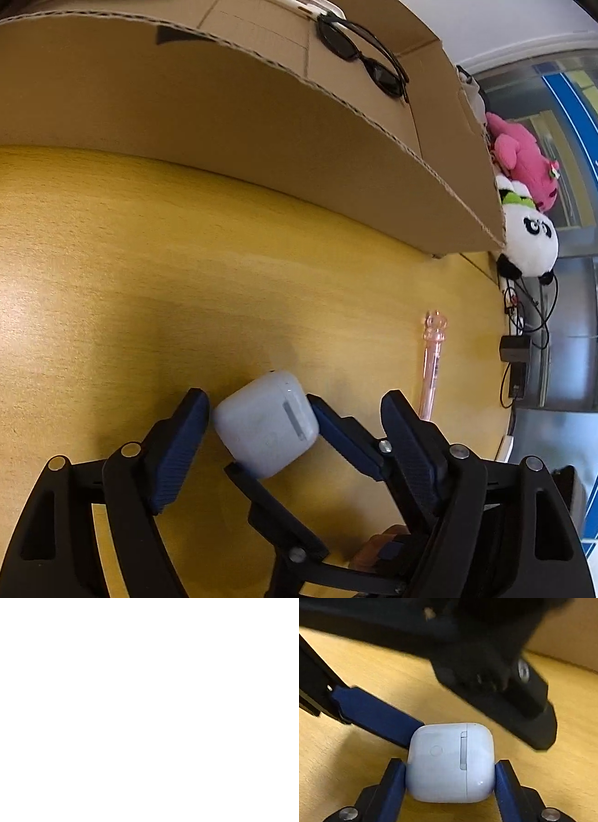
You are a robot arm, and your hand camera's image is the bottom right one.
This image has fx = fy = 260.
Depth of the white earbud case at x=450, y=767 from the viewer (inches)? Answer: 4.3 inches or so.
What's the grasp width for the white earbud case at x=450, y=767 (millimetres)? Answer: Around 40 millimetres, I'd say.
